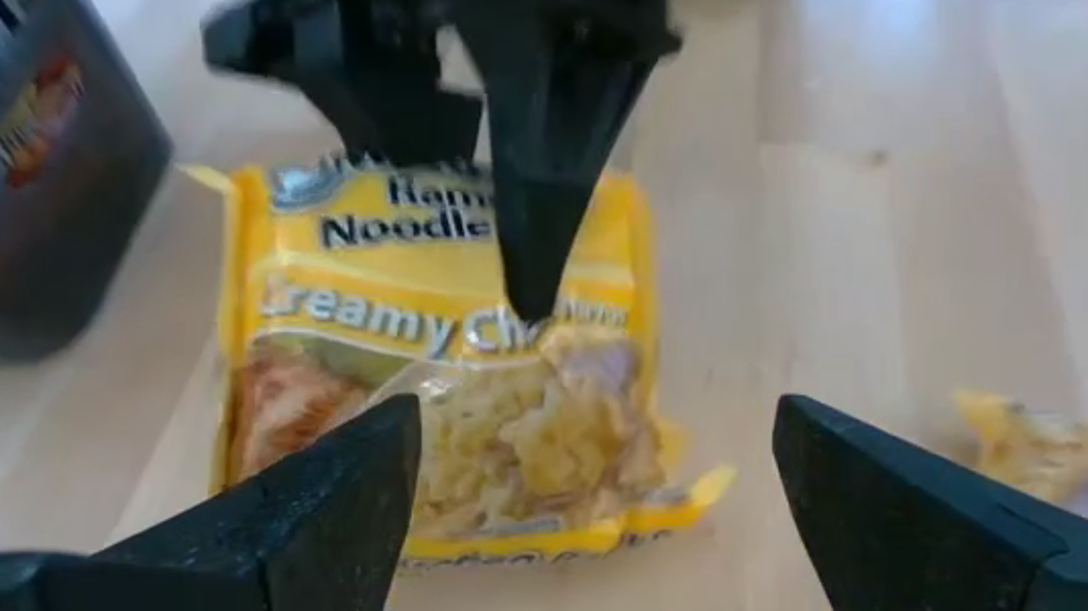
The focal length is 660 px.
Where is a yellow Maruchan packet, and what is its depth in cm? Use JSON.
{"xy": [367, 316], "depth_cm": 14.1}
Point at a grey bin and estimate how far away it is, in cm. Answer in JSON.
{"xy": [1, 253], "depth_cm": 21.5}
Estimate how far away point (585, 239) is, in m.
0.171
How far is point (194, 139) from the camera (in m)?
0.299
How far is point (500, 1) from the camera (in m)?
0.136
